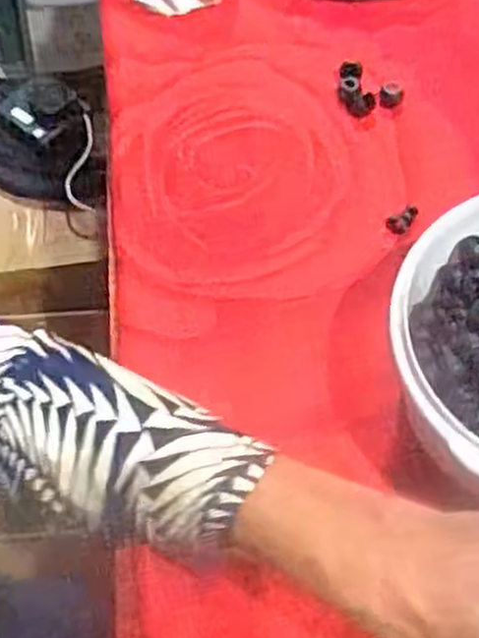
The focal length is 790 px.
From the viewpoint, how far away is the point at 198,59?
1.822ft

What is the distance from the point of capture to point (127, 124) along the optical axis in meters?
0.517

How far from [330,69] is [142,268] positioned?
0.628 ft

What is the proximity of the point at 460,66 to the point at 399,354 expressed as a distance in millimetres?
265

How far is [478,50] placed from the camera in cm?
53.4

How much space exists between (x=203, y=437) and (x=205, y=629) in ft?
0.340

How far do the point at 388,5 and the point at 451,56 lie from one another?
6.1 centimetres

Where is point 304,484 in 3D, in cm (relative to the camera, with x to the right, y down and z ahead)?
(2.5, 6.4, 30.0)

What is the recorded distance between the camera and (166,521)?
12.07 inches

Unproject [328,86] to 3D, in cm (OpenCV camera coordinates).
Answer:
(6.0, -15.1, 52.8)

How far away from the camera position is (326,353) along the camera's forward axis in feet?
1.394

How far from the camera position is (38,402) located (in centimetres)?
31.8

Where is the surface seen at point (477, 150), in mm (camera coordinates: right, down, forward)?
(150, -104, 492)

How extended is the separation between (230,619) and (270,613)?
0.019m

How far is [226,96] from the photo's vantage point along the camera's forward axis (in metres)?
0.532

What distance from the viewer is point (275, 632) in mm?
347

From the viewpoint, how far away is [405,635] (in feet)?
0.871
